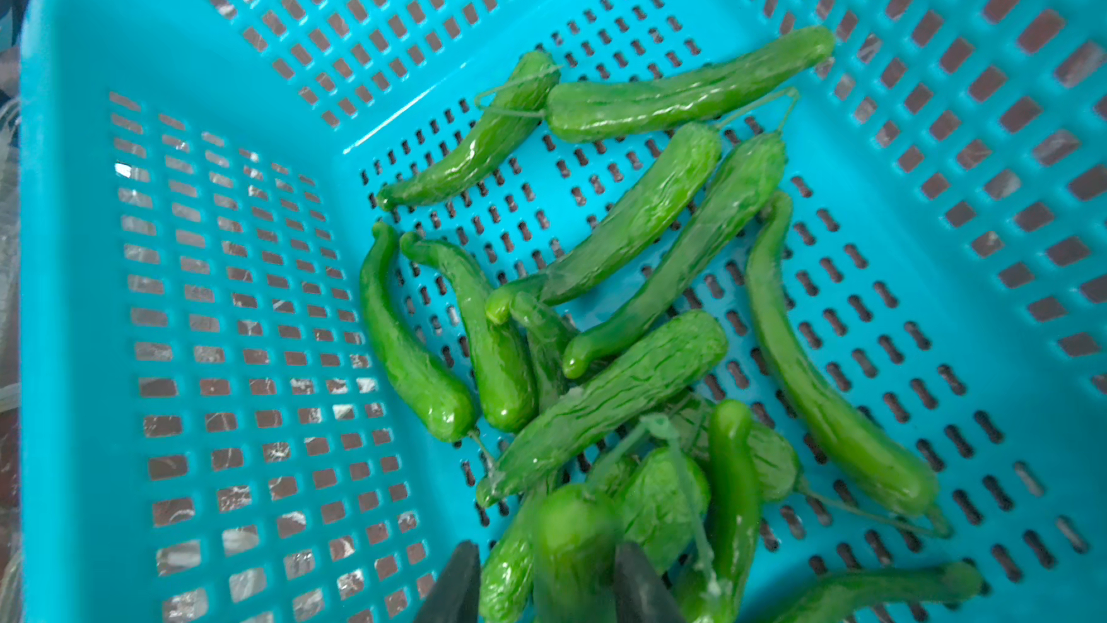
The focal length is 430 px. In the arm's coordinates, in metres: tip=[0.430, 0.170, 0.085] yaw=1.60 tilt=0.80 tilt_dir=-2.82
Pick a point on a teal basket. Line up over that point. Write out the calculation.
Teal basket: at (249, 507)
Going straight down, the gripper lands at: (546, 564)
Offset right in the image ~ -0.098 m
Offset up in the image ~ 0.007 m
Image right, in the arm's axes = (cos(yaw), sin(yaw)) = (cos(1.60), sin(1.60)) = (-0.029, 1.000)
Image up, in the arm's axes = (-sin(yaw), cos(yaw)) = (-1.000, -0.029)
Move = offset right * image right + offset up * image up = -0.098 * (-0.029, 1.000) + 0.007 * (-1.000, -0.029) = (-0.004, -0.098) m
Target = tip + move = (0.430, 0.170) + (-0.004, -0.098) = (0.426, 0.072) m
Length of the move = sqrt((-0.004)**2 + (-0.098)**2) = 0.098 m
Already lined up (within 0.02 m)? 0.098 >= 0.02, so no
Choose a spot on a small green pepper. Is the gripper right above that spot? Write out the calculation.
Small green pepper: at (497, 344)
Going straight down, the gripper lands at: (546, 564)
Offset right in the image ~ -0.039 m
Offset up in the image ~ 0.064 m
Image right, in the arm's axes = (cos(yaw), sin(yaw)) = (cos(1.60), sin(1.60)) = (-0.029, 1.000)
Image up, in the arm's axes = (-sin(yaw), cos(yaw)) = (-1.000, -0.029)
Move = offset right * image right + offset up * image up = -0.039 * (-0.029, 1.000) + 0.064 * (-1.000, -0.029) = (-0.063, -0.041) m
Target = tip + move = (0.430, 0.170) + (-0.063, -0.041) = (0.367, 0.129) m
Length of the move = sqrt((-0.063)**2 + (-0.041)**2) = 0.075 m
Lined up (within 0.02 m)? 0.075 >= 0.02, so no
